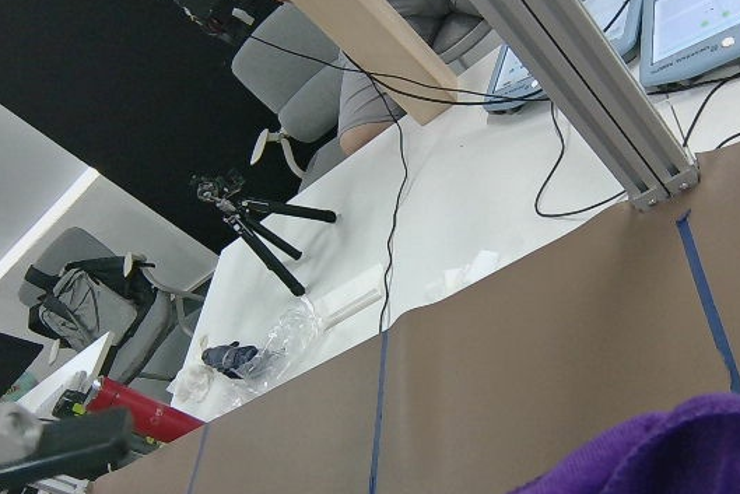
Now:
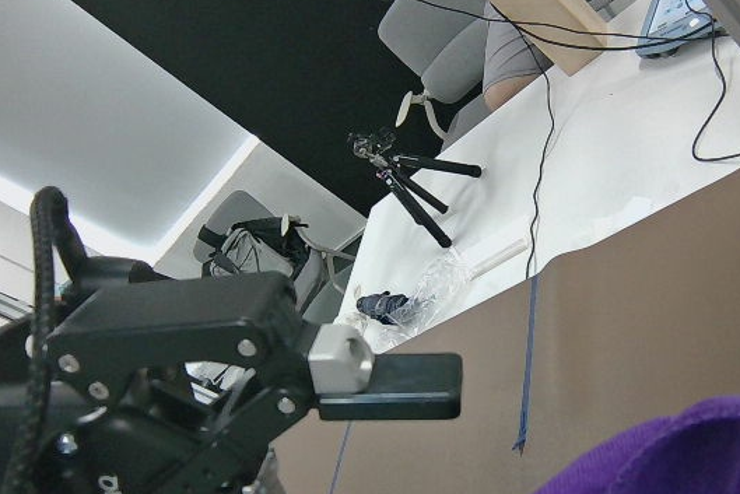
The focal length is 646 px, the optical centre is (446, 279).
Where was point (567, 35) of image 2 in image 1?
[418, 88]
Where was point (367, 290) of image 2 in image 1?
[214, 340]
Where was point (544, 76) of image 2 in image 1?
[397, 124]
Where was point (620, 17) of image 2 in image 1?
[470, 72]
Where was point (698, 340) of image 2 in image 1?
[539, 400]
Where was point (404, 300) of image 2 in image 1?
[254, 352]
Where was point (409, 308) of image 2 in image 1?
[257, 362]
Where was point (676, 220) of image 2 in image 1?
[518, 278]
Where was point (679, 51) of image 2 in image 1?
[522, 109]
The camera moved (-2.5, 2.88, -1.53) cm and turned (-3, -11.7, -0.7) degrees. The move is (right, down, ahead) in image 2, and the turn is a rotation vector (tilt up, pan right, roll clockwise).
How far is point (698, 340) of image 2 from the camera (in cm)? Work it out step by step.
In image 1: (539, 400)
Lens distortion: small
With the camera's turn undone = (539, 400) rotated by (3, 11.7, 0.7) degrees = (677, 373)
Parallax in y = 373 - 340 = 33 px
Pixels from centre = 373 - 279 = 94 px
Depth = (focal length · move down - pixels from centre · move ahead) / parallax = (646 · 2.88 - 94 · (-1.53)) / 33 = (1860.48 - (-143.82)) / 33 = 2004.3 / 33 = 60.7 cm
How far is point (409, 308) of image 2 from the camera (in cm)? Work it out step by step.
In image 1: (257, 362)
Lens distortion: small
With the camera's turn undone = (257, 362) rotated by (3, 11.7, 0.7) degrees = (394, 324)
Parallax in y = 324 - 308 = 16 px
Pixels from centre = 324 - 279 = 45 px
Depth = (focal length · move down - pixels from centre · move ahead) / parallax = (646 · 2.88 - 45 · (-1.53)) / 16 = (1860.48 - (-68.85)) / 16 = 1929.33 / 16 = 120.6 cm
